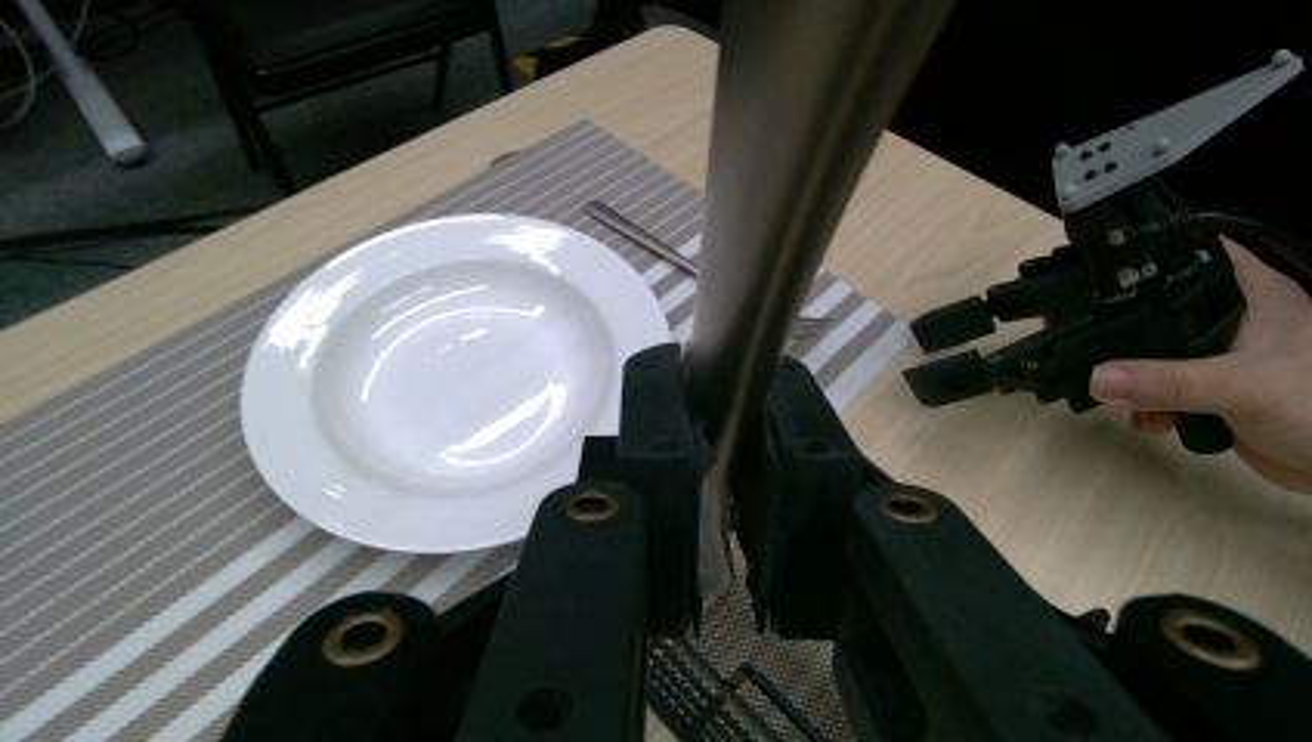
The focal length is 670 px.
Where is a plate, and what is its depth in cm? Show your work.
Position in the image: (447, 372)
Edges: (312, 522), (566, 230)
Span in pixels = sqrt((566 - 312)^2 + (522 - 230)^2) = 387 px
Physical span ≈ 20.7 cm
Depth = focal length * physical span / span in pixels = 670 * 20.7 / 387 = 35.8 cm
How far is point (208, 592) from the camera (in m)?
0.30
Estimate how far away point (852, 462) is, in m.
0.08
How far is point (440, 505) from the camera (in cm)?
29.8
